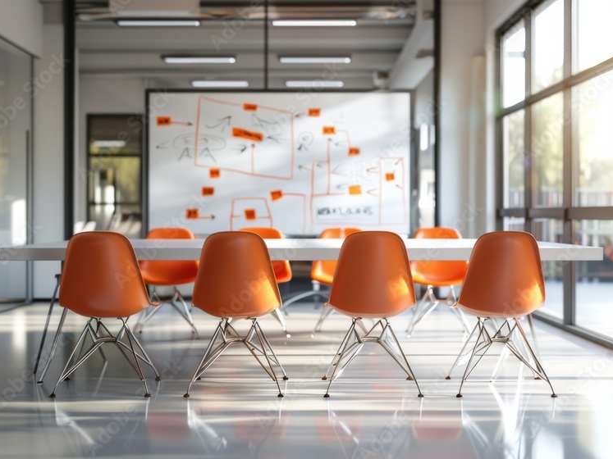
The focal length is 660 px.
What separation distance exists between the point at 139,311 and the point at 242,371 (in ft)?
2.54

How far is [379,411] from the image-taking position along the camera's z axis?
3163 millimetres

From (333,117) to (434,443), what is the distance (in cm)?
478

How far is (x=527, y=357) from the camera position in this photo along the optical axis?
4284 millimetres

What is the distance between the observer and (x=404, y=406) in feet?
10.7

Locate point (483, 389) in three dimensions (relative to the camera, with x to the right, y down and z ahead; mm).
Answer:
(957, 866, 3543)

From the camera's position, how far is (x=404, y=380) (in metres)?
3.75

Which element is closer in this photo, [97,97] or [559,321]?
[559,321]

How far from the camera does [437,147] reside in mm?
7087

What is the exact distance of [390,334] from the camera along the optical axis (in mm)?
5195

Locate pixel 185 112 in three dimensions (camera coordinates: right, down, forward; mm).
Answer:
(-1264, -1221, 7020)

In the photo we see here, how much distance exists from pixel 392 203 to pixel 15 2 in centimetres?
427

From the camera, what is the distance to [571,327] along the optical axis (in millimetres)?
5244

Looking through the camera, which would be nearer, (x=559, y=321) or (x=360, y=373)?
(x=360, y=373)

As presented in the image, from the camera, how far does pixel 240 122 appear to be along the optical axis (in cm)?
701

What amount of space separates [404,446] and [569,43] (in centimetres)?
393

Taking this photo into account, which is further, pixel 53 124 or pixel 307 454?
pixel 53 124

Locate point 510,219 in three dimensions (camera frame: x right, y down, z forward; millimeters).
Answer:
(2078, -105, 6691)

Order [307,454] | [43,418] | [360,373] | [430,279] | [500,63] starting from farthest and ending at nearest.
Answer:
[500,63] > [430,279] > [360,373] > [43,418] > [307,454]

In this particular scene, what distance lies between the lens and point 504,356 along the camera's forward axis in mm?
4307

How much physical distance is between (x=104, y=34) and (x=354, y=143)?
2.91 meters

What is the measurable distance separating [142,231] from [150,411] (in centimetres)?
416

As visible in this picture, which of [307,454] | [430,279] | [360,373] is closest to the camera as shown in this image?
[307,454]
